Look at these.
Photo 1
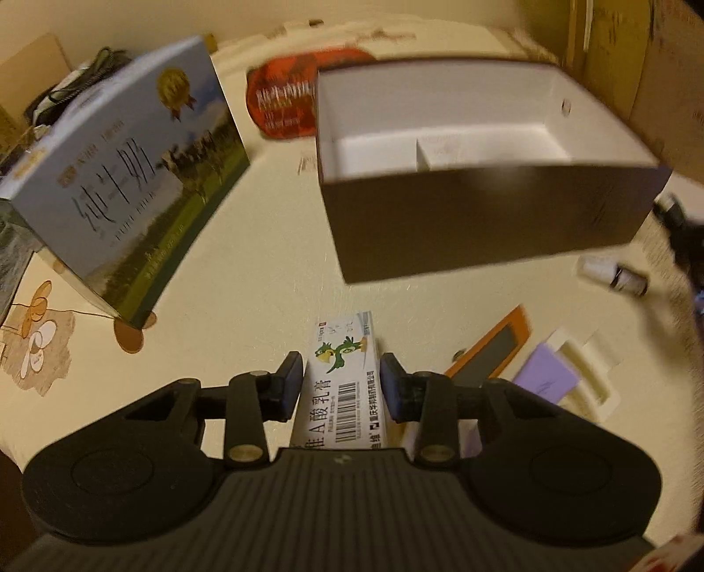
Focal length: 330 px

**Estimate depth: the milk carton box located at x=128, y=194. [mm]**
254

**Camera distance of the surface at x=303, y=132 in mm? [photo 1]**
445

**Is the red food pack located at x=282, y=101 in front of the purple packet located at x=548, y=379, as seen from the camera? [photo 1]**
No.

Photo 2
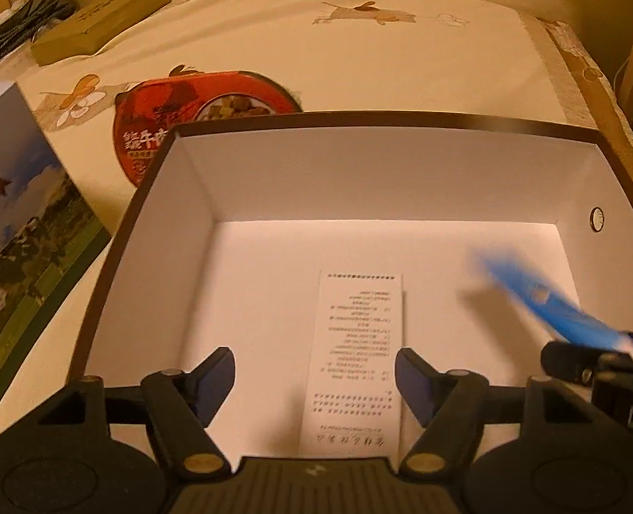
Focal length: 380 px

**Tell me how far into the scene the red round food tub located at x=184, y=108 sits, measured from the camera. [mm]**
310

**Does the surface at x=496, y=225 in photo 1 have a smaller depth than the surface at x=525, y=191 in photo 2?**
Yes.

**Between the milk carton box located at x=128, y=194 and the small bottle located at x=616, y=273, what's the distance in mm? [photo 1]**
475

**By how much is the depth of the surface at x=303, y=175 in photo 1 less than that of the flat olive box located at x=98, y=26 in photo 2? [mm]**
300

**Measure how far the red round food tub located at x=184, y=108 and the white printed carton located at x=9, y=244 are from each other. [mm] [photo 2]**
199

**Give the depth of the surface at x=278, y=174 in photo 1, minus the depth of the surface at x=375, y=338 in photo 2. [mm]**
168

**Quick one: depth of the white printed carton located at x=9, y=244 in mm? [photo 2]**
245

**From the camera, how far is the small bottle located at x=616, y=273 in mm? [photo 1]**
237

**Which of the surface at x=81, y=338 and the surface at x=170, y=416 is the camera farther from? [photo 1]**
surface at x=81, y=338

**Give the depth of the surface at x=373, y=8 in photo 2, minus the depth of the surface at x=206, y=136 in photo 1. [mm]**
329

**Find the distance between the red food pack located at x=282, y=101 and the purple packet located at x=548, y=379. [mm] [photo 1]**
458

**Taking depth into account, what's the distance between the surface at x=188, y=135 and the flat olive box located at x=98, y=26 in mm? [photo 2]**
779

